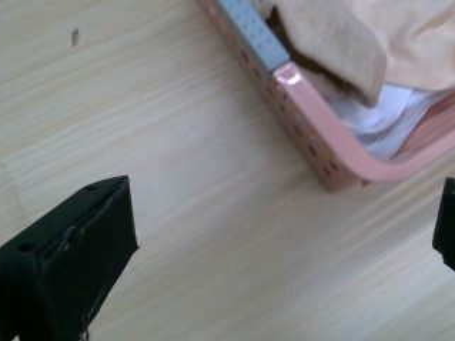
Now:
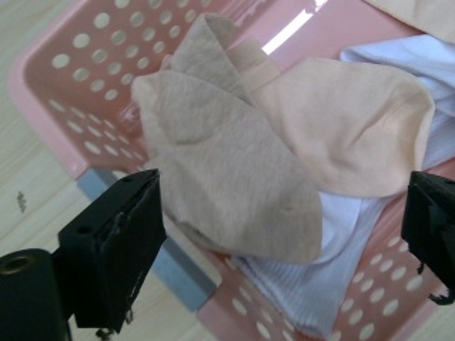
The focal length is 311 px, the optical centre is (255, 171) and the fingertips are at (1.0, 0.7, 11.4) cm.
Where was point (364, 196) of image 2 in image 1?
[415, 86]
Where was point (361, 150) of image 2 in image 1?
[420, 43]
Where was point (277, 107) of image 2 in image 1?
[348, 0]
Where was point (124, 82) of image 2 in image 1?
out of view
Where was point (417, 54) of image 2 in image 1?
out of view
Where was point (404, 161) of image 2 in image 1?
out of view
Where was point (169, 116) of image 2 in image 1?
out of view
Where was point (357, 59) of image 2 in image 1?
out of view
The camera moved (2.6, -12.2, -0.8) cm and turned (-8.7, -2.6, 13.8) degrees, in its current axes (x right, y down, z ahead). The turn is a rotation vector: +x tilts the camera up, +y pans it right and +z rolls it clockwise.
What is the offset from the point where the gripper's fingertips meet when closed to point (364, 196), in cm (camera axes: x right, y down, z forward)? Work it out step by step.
In image 1: (415, 86)
Lens distortion: small
Without the rotation = (415, 86) rotated by (8.7, 2.6, -13.8) degrees = (411, -12)
Shift in y = -12 - 196 = -208 px
Pixels from centre = -12 - 171 = -183 px
Depth = (focal length × move down - pixels from centre × move ahead) / shift = (311 × (-12.2) - (-183) × (-0.8)) / (-208) = (-3794.2 - 146.4) / (-208) = -3940.6 / (-208) = 18.9 cm
Right of the camera = (x - centre x) × depth / focal length = (364 - 255) × 18.9 / 311 = 6.6 cm
Down from the camera = (y - centre y) × depth / focal length = (196 - 171) × 18.9 / 311 = 1.5 cm
From the fingertips = (right, down, depth) - fingertips = (6.6, 1.5, 18.9) - (1.0, 0.7, 11.4) = (5.6, 0.8, 7.5) cm
Between the fingers? no
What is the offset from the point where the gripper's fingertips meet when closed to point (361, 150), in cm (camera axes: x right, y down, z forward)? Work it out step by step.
In image 1: (420, 43)
Lens distortion: small
Without the rotation = (420, 43) rotated by (8.7, 2.6, -13.8) degrees = (409, -63)
Shift in y = -63 - 150 = -213 px
Pixels from centre = -63 - 171 = -234 px
Depth = (focal length × move down - pixels from centre × move ahead) / shift = (311 × (-12.2) - (-234) × (-0.8)) / (-213) = (-3794.2 - 187.2) / (-213) = -3981.4 / (-213) = 18.7 cm
Right of the camera = (x - centre x) × depth / focal length = (361 - 255) × 18.7 / 311 = 6.4 cm
Down from the camera = (y - centre y) × depth / focal length = (150 - 171) × 18.7 / 311 = -1.3 cm
From the fingertips = (right, down, depth) - fingertips = (6.4, -1.3, 18.7) - (1.0, 0.7, 11.4) = (5.4, -2.0, 7.3) cm
Between the fingers? no
